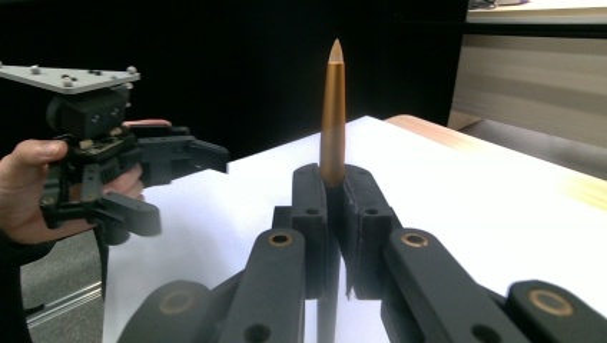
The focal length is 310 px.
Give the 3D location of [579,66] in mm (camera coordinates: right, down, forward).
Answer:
(1047, -395, 1172)

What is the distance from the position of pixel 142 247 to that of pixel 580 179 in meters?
0.58

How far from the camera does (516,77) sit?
1.37m

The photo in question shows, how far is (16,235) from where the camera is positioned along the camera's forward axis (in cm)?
27.3

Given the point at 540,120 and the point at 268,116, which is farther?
the point at 540,120

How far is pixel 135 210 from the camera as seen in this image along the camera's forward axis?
19.5 cm

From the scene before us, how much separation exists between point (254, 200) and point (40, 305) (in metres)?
1.38

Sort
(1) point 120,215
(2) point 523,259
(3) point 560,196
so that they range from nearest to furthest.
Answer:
(1) point 120,215
(2) point 523,259
(3) point 560,196

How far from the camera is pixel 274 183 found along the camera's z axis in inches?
18.30

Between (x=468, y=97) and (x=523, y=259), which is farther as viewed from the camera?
(x=468, y=97)

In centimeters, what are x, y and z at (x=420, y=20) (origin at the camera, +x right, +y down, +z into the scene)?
(44.9, -57.5, 118.5)

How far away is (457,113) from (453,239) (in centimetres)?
184.6

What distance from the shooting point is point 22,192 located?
0.820ft

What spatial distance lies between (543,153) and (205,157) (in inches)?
74.16

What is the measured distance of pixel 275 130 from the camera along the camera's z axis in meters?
0.98

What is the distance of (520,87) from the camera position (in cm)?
137.1

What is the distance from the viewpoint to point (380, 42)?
1.11m

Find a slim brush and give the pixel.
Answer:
[332,115]
